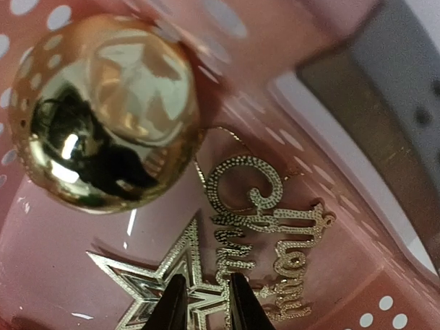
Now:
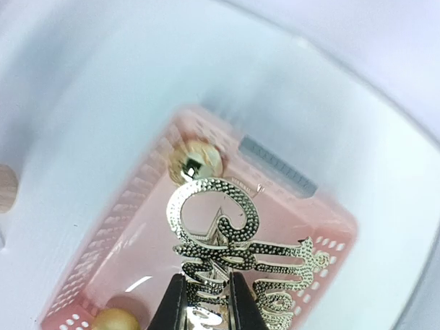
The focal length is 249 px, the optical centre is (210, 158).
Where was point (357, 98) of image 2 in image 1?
out of view
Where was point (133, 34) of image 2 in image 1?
out of view
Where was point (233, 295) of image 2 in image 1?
on the gripper
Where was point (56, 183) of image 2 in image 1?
out of view
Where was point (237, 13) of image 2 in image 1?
out of view
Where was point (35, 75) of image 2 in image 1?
out of view
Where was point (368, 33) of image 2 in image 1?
out of view
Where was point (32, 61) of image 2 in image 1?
out of view
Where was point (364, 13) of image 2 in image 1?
out of view
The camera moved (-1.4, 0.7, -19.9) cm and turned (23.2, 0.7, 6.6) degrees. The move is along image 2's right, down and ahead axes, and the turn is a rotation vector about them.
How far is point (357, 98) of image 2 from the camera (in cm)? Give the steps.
Same point in image 1: out of view, so can't triangulate
Estimated depth ≈ 32.2 cm
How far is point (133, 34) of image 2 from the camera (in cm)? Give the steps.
Same point in image 1: out of view, so can't triangulate
Estimated depth ≈ 33.2 cm
